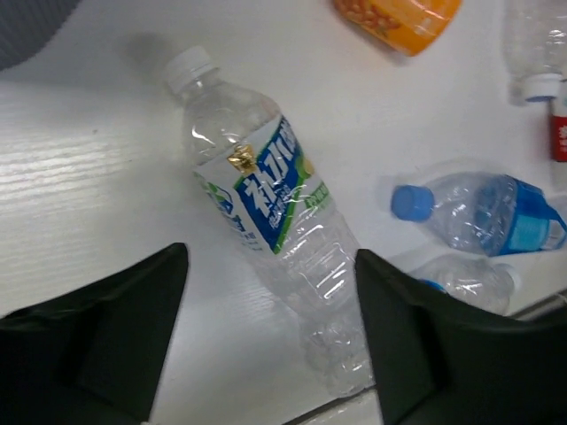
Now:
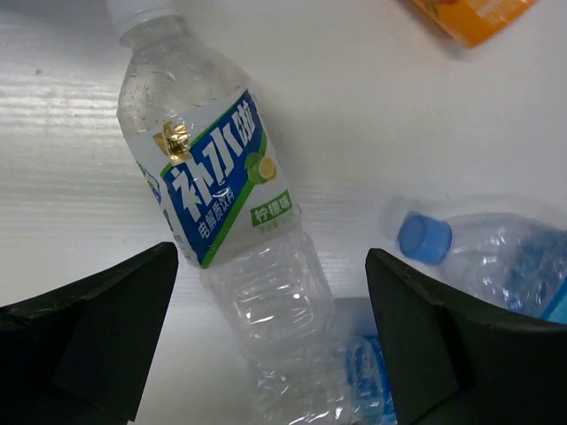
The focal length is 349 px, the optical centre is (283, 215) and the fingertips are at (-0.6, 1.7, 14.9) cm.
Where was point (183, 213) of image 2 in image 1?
[256, 213]
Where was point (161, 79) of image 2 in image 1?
[225, 114]
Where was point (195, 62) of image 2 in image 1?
[243, 99]
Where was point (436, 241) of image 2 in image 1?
[423, 201]
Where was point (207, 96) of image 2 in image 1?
[259, 121]
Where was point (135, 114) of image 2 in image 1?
[207, 145]
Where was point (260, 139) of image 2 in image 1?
[299, 146]
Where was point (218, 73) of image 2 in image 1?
[261, 104]
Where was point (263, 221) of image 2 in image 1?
[314, 206]
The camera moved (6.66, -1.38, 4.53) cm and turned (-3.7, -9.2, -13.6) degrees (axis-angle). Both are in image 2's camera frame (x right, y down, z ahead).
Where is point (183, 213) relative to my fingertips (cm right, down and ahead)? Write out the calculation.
In image 1: (256, 213)
Lens distortion: small
Corrected for the turn = (256, 213) rotated by (3.7, 9.2, 13.6) degrees = (316, 191)
Disparity in x = 316 - 183 = 133 px
Pixels from centre = 316 - 283 = 33 px
Depth = (focal length × move right - pixels from centre × move ahead) / disparity = (349 × 6.66 - 33 × 4.53) / 133 = (2324.34 - 149.49) / 133 = 2174.85 / 133 = 16.4 cm
Right of the camera = (x - centre x) × depth / focal length = (183 - 283) × 16.4 / 349 = -4.7 cm
Down from the camera = (y - centre y) × depth / focal length = (213 - 215) × 16.4 / 349 = -0.1 cm
Offset = (right, down, depth) - fingertips = (-4.7, -0.1, 16.4) - (-0.6, 1.7, 14.9) = (-4.1, -1.8, 1.5) cm
Between the fingers? no
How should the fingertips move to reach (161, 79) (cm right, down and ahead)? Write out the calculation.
In image 1: (225, 114)
Lens distortion: small
Corrected for the turn = (225, 114) rotated by (3.7, 9.2, 13.6) degrees = (309, 86)
Disparity in x = 309 - 161 = 148 px
Pixels from centre = 309 - 283 = 26 px
Depth = (focal length × move right - pixels from centre × move ahead) / disparity = (349 × 6.66 - 26 × 4.53) / 148 = (2324.34 - 117.78) / 148 = 2206.56 / 148 = 14.9 cm
Right of the camera = (x - centre x) × depth / focal length = (161 - 283) × 14.9 / 349 = -5.2 cm
Down from the camera = (y - centre y) × depth / focal length = (79 - 215) × 14.9 / 349 = -5.8 cm
Offset = (right, down, depth) - fingertips = (-5.2, -5.8, 14.9) - (-0.6, 1.7, 14.9) = (-4.6, -7.5, 0.0) cm
Between the fingers? no
